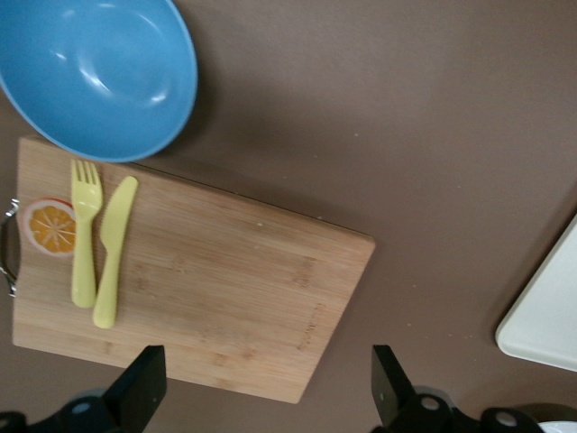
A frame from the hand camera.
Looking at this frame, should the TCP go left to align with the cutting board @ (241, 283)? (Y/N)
Y
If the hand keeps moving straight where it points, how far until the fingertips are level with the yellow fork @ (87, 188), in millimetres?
149 mm
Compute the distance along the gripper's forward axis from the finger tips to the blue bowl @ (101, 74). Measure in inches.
4.9 in
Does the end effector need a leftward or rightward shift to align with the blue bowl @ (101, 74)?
Left
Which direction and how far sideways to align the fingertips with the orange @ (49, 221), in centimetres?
21.3 cm left
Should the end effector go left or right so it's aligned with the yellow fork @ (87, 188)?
Left
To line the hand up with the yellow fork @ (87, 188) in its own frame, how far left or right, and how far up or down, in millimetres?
170 mm left and 77 mm up
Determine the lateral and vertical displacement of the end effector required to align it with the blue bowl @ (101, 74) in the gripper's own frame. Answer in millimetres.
140 mm left and 167 mm up
